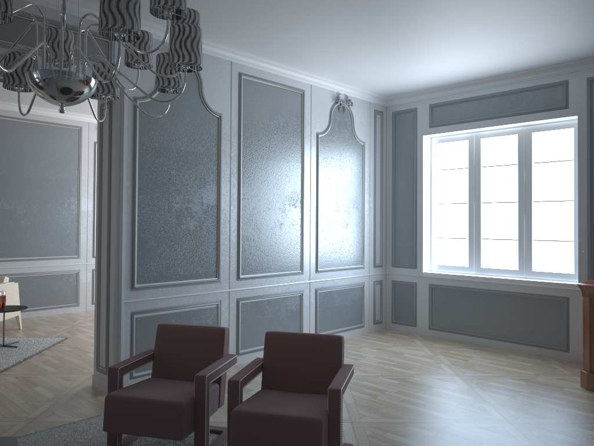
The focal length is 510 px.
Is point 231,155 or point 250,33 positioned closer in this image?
point 250,33

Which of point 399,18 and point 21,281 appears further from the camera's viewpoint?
point 21,281

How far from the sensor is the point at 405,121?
6.00 meters

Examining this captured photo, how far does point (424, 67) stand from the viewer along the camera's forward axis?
16.1 feet

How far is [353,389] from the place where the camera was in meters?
3.86

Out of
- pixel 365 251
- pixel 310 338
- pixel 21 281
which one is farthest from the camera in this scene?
pixel 21 281

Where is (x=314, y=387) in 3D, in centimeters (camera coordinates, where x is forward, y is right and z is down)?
(279, 9, 94)

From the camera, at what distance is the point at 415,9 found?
11.8ft

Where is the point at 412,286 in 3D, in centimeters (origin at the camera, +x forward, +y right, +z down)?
(589, 133, 83)

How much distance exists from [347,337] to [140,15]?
4.65m

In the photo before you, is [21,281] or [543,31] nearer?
[543,31]

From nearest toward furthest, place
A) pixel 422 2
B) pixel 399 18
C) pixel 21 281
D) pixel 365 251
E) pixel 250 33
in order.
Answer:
pixel 422 2, pixel 399 18, pixel 250 33, pixel 365 251, pixel 21 281

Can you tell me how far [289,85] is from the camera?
16.4 feet

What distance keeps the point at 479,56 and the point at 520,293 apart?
2.30 meters

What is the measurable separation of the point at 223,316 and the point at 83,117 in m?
4.28

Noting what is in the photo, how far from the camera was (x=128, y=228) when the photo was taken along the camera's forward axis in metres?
3.80

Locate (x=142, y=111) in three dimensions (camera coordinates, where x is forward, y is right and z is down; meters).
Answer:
(2.04, -0.61, -0.40)

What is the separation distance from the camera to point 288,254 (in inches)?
196

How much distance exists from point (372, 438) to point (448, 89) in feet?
12.9

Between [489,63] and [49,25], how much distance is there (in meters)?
3.69

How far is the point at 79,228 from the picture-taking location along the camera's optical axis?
7165 mm

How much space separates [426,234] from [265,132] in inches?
90.1

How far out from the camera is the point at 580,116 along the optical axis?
470cm
